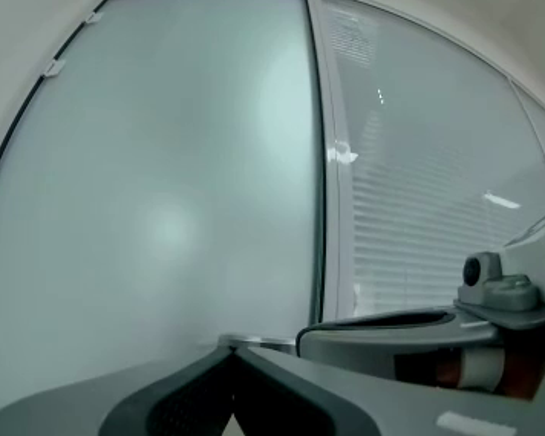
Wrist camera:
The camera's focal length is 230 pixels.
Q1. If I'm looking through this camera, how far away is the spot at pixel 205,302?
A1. 37.8 centimeters.

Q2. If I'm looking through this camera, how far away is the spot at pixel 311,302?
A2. 41.1 centimeters.

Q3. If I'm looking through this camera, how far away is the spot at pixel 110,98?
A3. 47.8 centimeters.

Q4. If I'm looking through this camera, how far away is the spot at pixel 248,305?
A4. 39.1 centimeters.

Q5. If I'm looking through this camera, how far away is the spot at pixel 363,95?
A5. 59.0 centimeters.

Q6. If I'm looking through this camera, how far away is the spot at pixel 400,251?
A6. 47.0 centimeters.

